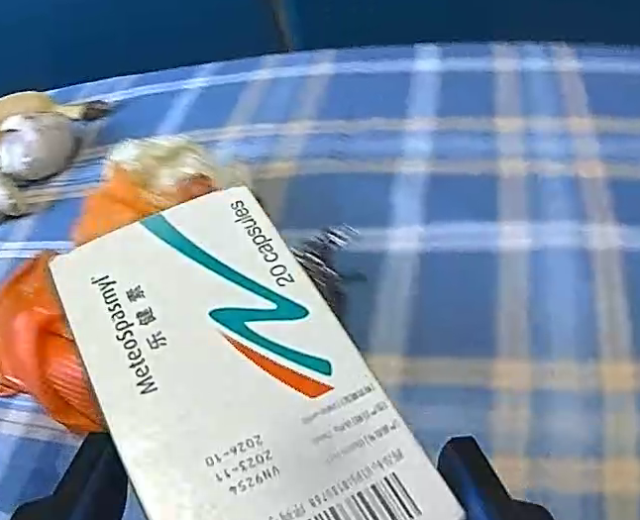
closest to cam between the point at x=586, y=24 and the point at x=286, y=445?
the point at x=286, y=445

Out of the point at x=619, y=407 and the worktop seen at x=536, y=248, which is closer in?
the point at x=619, y=407

What's the camera depth reading for the point at x=112, y=30?
about 0.587 m

Looking at this photo, what's the depth of the point at x=147, y=227?
about 0.129 m

Say the depth of the point at x=236, y=11.
about 0.597 m

Say the depth of the point at x=546, y=136.
about 0.293 m

